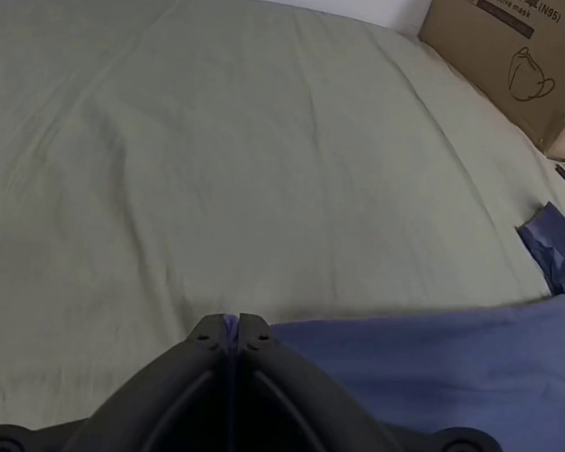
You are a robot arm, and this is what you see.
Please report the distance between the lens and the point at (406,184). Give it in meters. 0.348m.
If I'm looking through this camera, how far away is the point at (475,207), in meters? 0.365m.
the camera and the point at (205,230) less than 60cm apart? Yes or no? Yes.
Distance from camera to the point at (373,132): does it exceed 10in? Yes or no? Yes.
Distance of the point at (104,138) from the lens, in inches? 10.5in.
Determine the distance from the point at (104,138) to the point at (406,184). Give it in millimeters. 312mm.
